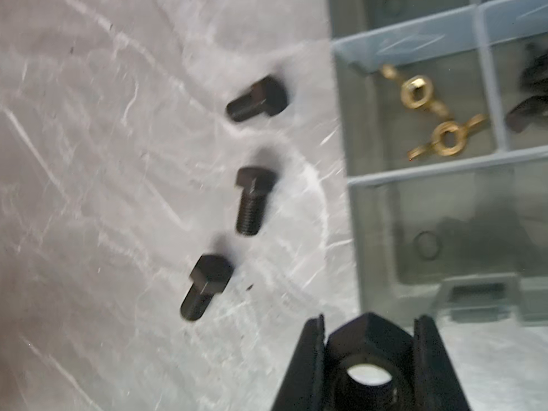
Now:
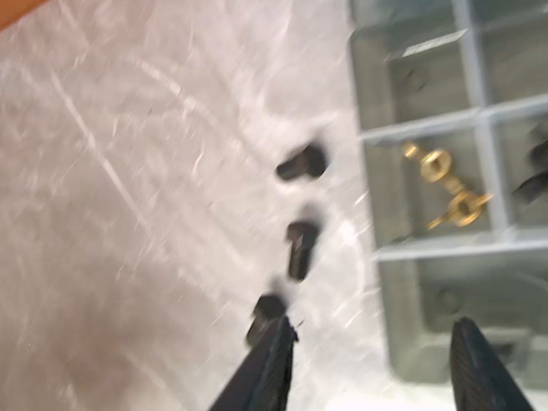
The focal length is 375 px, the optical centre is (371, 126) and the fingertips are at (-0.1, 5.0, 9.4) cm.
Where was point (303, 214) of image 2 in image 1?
[257, 160]
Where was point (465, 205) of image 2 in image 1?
[448, 135]
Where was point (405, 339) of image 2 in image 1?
[379, 290]
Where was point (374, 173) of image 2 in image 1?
[347, 99]
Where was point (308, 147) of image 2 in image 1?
[267, 80]
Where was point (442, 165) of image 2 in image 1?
[424, 92]
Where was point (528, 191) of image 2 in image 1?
[519, 116]
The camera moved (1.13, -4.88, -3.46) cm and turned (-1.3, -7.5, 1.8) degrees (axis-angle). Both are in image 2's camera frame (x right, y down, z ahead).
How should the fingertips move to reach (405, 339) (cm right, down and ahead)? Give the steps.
Match in image 1: (379, 290)
Lens distortion: small, but non-square pixels can throw off triangulation
Depth ≈ 24.4 cm
Right of the camera ≈ 2.2 cm
Down from the camera ≈ 13.0 cm
Offset = (right, down, depth) - fingertips = (2.2, 13.0, 24.4) - (-0.1, 5.0, 9.4) = (2.3, 8.0, 15.0) cm
If I closed now, would that point be between the fingertips? no
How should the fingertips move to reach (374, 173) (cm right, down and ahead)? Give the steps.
Match in image 1: (347, 99)
Lens distortion: small
With the camera's turn undone = (347, 99) rotated by (1.3, 7.5, -1.8) degrees = (395, 90)
Shift in y = 90 - 173 = -83 px
Pixels from centre = 90 - 126 = -36 px
Depth = (focal length × move down - pixels from centre × move ahead) / shift = (375 × (-4.88) - (-36) × (-3.46)) / (-83) = (-1830 - 124.56) / (-83) = -1954.56 / (-83) = 23.5 cm
Right of the camera ≈ 0.2 cm
Down from the camera ≈ 2.8 cm
Offset = (right, down, depth) - fingertips = (0.2, 2.8, 23.5) - (-0.1, 5.0, 9.4) = (0.3, -2.2, 14.1) cm
If I closed now, would that point be between the fingertips? no
